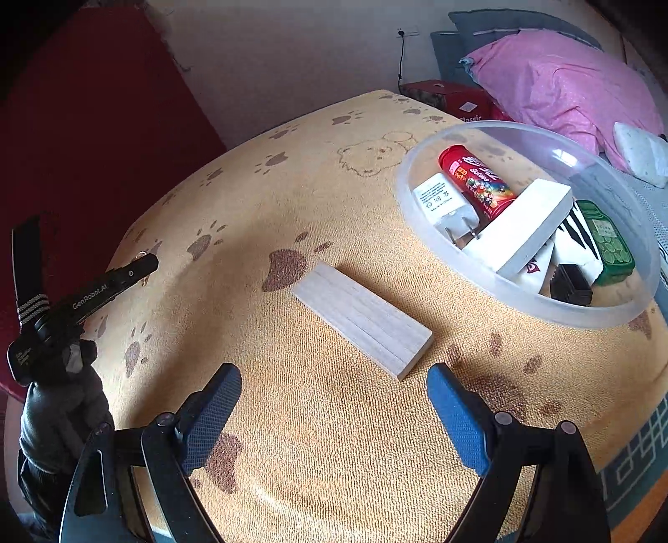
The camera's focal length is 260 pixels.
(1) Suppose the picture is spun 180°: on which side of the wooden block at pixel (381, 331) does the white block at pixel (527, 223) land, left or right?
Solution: left
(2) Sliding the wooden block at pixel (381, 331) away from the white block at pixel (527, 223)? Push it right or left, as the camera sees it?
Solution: left
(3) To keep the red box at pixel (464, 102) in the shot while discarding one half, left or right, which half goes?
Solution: left
